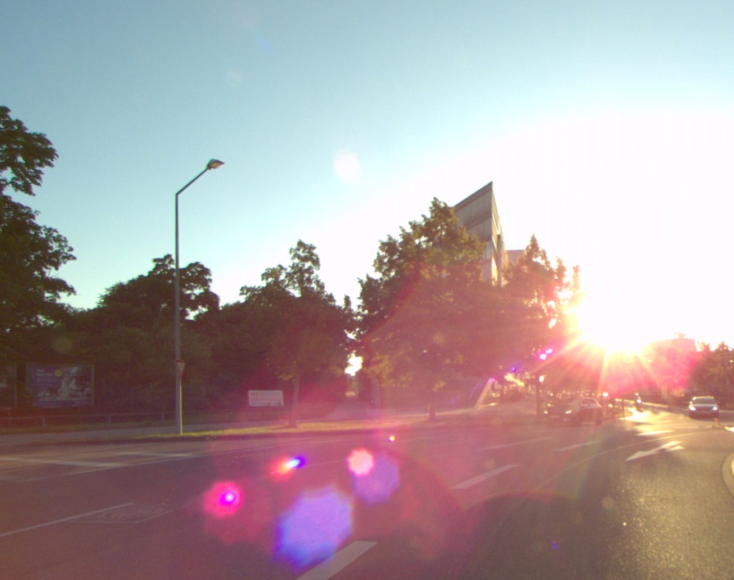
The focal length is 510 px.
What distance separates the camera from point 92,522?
284 inches

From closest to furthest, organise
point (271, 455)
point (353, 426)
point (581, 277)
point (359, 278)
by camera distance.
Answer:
point (271, 455) < point (353, 426) < point (359, 278) < point (581, 277)

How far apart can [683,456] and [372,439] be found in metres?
11.1

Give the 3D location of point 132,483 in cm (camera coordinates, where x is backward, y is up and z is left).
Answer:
(-1056, -383, 449)

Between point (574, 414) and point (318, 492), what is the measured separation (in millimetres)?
18492

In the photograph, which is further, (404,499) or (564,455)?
(564,455)

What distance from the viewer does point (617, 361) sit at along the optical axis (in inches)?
2114

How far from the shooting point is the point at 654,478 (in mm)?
8081

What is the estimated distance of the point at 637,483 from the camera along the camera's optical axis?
25.2 feet

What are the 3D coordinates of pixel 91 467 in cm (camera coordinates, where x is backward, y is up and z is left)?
(-1361, -445, 665)

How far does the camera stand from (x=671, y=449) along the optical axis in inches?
470

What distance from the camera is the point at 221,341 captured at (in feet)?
168

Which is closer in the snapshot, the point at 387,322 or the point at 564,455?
the point at 564,455

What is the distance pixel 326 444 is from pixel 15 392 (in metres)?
22.0

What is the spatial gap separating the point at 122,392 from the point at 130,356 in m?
2.35

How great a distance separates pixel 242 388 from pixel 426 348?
102 feet

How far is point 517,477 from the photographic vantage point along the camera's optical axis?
8930mm

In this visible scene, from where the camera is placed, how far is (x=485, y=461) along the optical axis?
451 inches

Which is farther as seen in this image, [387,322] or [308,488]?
[387,322]

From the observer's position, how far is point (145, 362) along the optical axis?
38.4 m

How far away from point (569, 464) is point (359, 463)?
497 centimetres

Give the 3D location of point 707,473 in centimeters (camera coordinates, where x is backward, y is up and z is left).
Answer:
(-828, -338, -652)

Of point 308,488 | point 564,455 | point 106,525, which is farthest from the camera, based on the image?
point 564,455
